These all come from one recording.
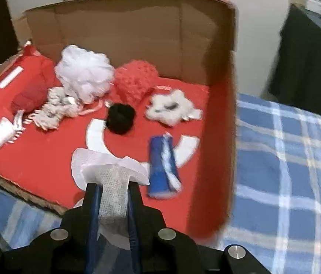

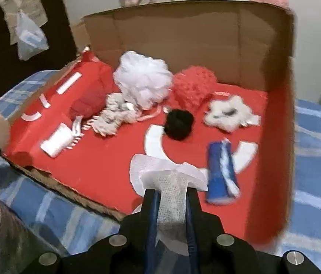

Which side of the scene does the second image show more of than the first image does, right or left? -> Left
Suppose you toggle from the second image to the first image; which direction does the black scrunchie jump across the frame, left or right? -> Left
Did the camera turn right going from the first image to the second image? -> No
